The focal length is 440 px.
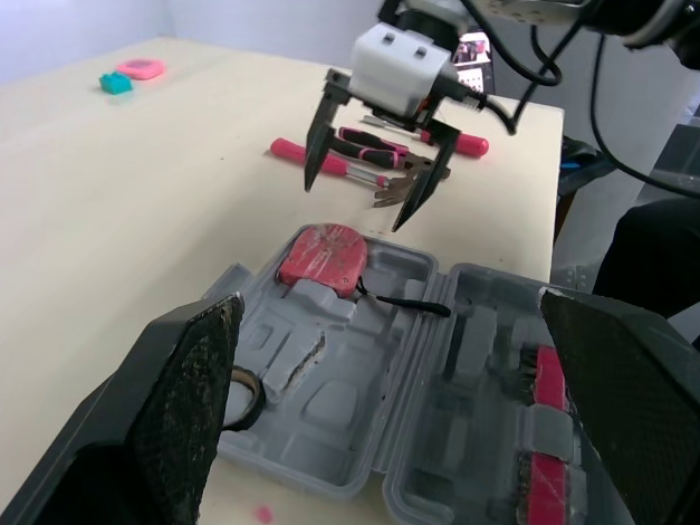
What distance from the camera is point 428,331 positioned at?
0.911 ft

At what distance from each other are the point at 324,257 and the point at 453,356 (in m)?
0.117

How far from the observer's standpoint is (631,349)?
2.77 inches

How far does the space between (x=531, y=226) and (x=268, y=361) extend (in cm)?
27.7

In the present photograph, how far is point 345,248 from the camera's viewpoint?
336 millimetres

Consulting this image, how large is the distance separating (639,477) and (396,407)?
0.564 ft

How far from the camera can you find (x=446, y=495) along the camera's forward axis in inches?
8.28

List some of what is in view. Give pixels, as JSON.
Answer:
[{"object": "pink-handled tools", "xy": [327, 161]}]

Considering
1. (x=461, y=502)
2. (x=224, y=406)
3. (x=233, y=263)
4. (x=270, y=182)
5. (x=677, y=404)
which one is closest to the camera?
(x=677, y=404)

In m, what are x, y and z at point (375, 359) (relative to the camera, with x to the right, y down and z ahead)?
(0.016, 0.058, 0.265)

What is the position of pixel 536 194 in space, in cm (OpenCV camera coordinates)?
(19.2, -6.9, 44.9)

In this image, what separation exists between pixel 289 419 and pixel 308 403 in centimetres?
1.4

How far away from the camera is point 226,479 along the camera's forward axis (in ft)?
0.699

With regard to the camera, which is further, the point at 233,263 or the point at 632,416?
the point at 233,263

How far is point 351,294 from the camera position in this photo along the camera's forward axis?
30.8 centimetres

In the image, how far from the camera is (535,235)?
15.48 inches

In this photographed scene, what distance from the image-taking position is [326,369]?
0.257 m

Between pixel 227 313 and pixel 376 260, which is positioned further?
pixel 376 260
